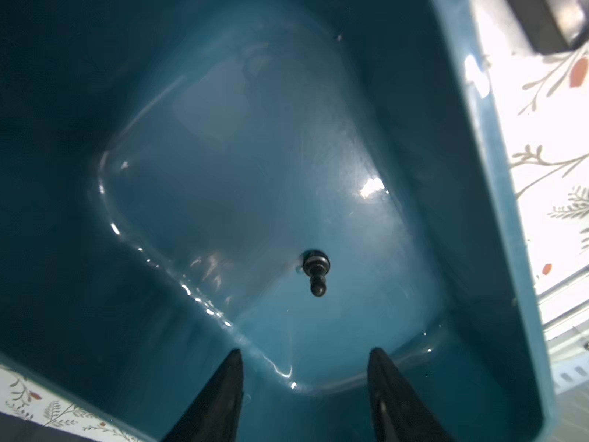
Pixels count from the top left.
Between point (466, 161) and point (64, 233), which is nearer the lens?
point (466, 161)
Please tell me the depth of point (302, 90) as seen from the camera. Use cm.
approximately 10.5 centimetres
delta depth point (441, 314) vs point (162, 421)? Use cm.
approximately 4.1 centimetres
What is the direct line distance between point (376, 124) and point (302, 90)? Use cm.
approximately 3.5 centimetres
